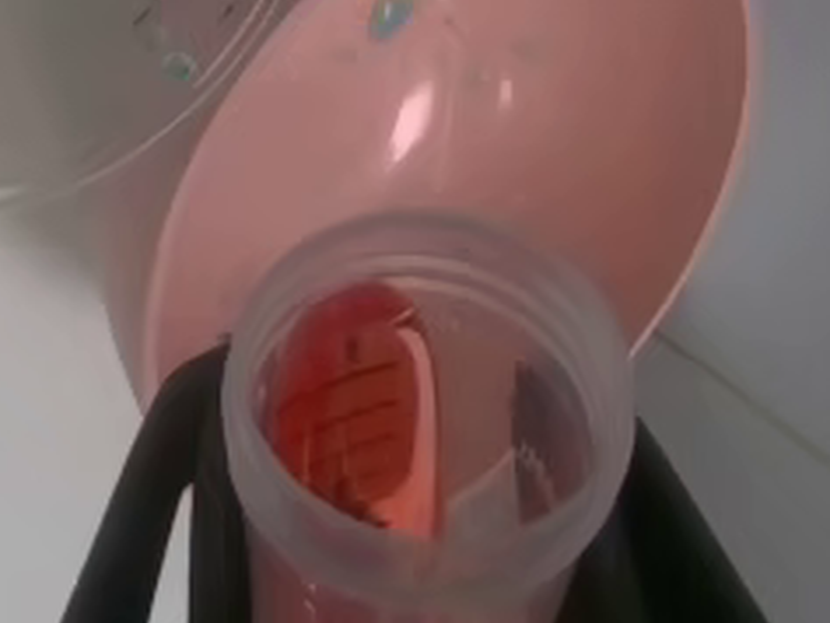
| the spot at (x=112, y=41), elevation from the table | 0 inches |
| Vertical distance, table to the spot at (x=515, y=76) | 1 inch |
